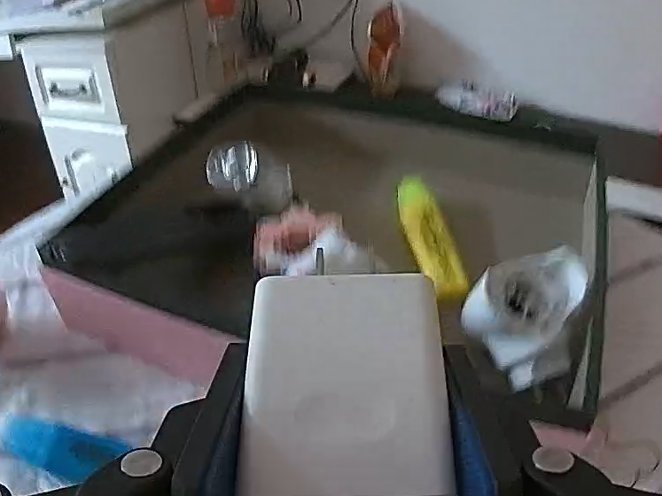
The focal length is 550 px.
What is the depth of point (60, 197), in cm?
167.8
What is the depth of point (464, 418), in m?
0.088
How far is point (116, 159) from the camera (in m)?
1.107
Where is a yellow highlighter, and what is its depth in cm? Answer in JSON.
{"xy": [424, 226], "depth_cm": 32.6}
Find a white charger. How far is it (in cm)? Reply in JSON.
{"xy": [345, 430], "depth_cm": 9.0}
